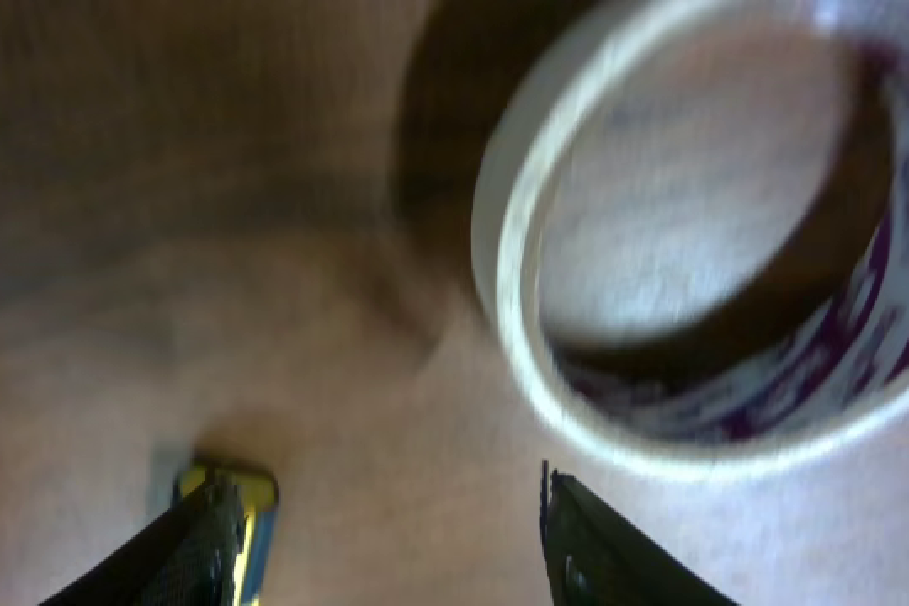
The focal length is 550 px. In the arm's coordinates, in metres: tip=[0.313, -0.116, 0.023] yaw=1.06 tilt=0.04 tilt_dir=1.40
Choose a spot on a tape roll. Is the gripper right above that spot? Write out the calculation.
Tape roll: at (845, 376)
Going straight down, the gripper lands at: (388, 397)
Offset right in the picture: about 0.090 m
Offset up in the picture: about 0.013 m
Picture right, in the arm's axes = (cos(yaw), sin(yaw)) = (cos(1.06), sin(1.06)) = (0.489, 0.872)
Picture up, in the arm's axes = (-sin(yaw), cos(yaw)) = (-0.872, 0.489)
Move = offset right * picture right + offset up * picture up = 0.090 * (0.489, 0.872) + 0.013 * (-0.872, 0.489) = (0.033, 0.085) m
Target = tip + move = (0.313, -0.116) + (0.033, 0.085) = (0.346, -0.031) m
Length of the move = sqrt(0.033^2 + 0.085^2) = 0.091 m
Lined up (within 0.02 m)? 0.091 >= 0.02, so no
